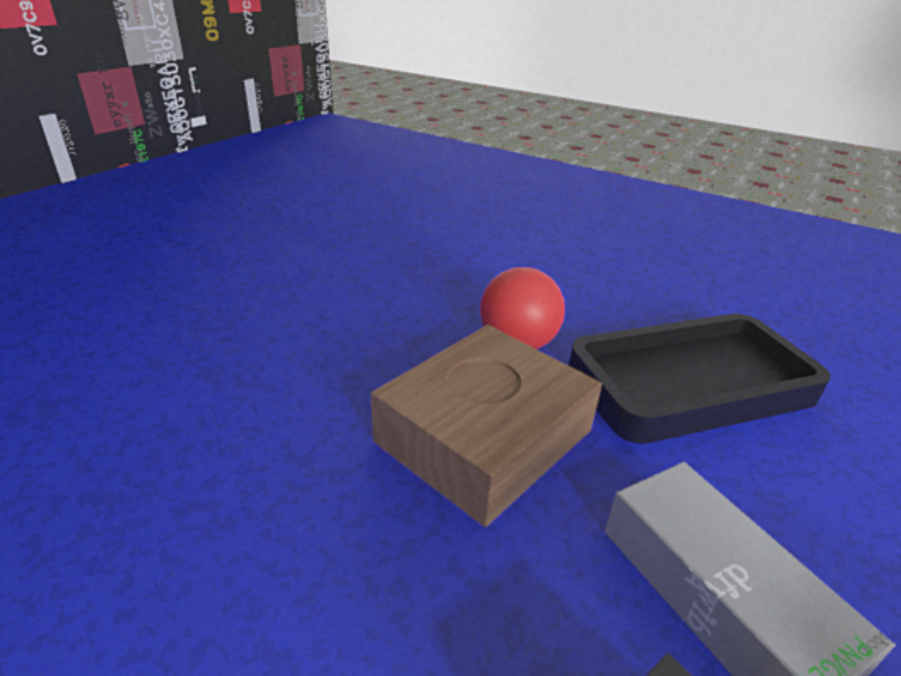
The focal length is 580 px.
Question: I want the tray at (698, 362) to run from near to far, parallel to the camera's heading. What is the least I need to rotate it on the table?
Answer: 71°

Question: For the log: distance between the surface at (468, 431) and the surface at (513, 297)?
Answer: 12 cm

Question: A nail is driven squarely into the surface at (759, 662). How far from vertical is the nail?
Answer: 90°

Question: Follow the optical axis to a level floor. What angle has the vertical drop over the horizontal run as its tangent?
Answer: 34°

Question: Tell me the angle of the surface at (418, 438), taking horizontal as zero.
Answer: 90°

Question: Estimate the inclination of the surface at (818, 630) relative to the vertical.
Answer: 90°

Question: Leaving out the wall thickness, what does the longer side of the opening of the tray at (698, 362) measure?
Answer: 13 cm

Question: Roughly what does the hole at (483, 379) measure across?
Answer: 4 cm

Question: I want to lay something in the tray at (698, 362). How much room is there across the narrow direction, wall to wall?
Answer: 7 cm

